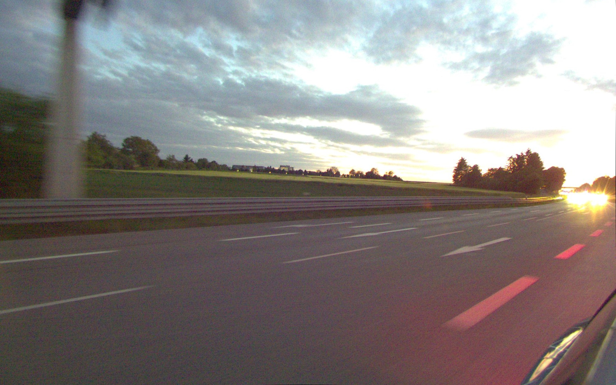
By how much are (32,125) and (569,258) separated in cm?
1827

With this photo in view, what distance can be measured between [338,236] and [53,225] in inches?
376

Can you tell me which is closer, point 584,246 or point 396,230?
point 584,246

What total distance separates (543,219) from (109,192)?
26263mm

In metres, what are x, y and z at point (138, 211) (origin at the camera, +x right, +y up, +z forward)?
(-6.26, -0.84, 12.09)

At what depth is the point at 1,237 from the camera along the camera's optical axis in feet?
31.6

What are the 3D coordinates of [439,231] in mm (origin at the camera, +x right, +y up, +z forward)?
(5131, -1560, 12032)

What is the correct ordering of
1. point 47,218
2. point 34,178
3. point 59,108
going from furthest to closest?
point 34,178 → point 59,108 → point 47,218

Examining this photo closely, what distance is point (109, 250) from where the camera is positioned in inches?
302

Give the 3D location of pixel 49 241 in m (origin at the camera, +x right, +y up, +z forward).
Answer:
(-7.33, -1.45, 9.17)

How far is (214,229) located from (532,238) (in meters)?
11.1

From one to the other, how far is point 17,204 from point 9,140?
3524 mm

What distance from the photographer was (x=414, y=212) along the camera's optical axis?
23537 mm

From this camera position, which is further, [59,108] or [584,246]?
[59,108]

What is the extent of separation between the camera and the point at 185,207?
13.3m

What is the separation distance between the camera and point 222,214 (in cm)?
1457

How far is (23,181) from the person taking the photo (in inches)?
465

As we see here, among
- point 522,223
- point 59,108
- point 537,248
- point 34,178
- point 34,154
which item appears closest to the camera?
point 537,248

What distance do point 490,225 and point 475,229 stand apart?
2274 millimetres

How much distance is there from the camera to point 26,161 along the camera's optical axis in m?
12.3

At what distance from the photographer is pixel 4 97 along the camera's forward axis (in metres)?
12.0

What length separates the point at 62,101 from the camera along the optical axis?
434 inches

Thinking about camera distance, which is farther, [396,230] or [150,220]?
[150,220]
